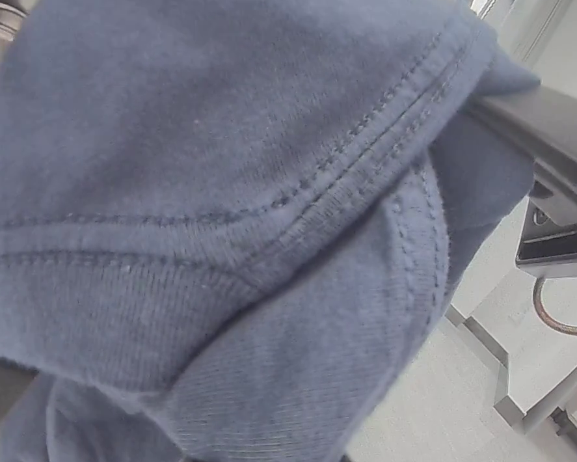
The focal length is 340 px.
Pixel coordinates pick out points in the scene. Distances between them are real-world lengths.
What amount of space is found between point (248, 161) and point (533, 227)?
141mm

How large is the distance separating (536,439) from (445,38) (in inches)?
86.28

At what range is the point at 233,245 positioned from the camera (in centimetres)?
6.0

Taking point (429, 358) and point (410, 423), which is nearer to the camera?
point (410, 423)

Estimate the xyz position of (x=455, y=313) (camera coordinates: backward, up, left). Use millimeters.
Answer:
(-2196, -580, -1151)

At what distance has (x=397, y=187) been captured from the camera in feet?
0.214

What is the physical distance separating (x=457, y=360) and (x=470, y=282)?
2.355 feet

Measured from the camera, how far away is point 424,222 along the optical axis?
0.064 m

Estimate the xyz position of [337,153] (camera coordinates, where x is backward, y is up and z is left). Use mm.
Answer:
(-63, 15, -10)

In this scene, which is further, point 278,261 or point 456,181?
point 456,181

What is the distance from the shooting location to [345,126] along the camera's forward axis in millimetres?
64

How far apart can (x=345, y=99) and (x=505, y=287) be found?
8.415ft

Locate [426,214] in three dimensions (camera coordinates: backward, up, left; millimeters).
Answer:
(-65, 3, -27)

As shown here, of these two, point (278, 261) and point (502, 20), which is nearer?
point (278, 261)

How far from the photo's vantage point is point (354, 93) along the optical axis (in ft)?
0.211

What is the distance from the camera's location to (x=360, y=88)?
64mm

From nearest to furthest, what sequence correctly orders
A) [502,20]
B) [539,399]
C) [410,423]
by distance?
[410,423]
[539,399]
[502,20]

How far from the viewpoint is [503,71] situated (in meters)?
0.078

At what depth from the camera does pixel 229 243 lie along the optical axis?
2.37 inches

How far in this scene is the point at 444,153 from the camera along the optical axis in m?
0.086

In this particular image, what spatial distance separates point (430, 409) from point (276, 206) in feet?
4.246

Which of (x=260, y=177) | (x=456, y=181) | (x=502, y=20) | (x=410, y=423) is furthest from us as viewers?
(x=502, y=20)

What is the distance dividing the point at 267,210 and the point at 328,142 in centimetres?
1.8
